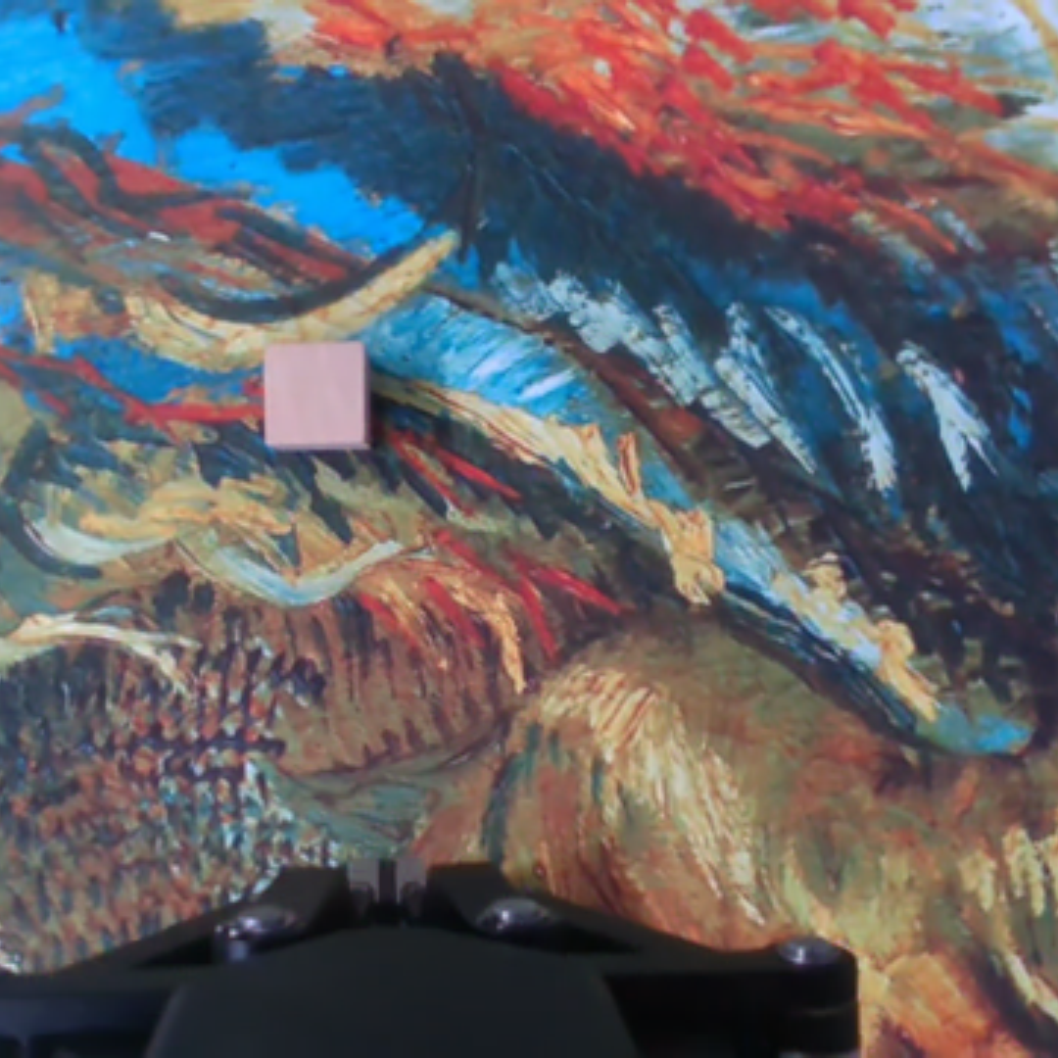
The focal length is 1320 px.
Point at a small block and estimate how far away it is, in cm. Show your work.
Pixel: (315, 371)
Edge pixels: (265, 396), (368, 396)
Size in pixels = 368 - 265 = 103 px
Actual size ≈ 3.0 cm
Depth = focal length * actual size / size in pixels = 1320 * 3.0 / 103 = 38.4 cm
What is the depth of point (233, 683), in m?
0.412
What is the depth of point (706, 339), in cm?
40.9
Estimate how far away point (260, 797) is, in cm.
41.2
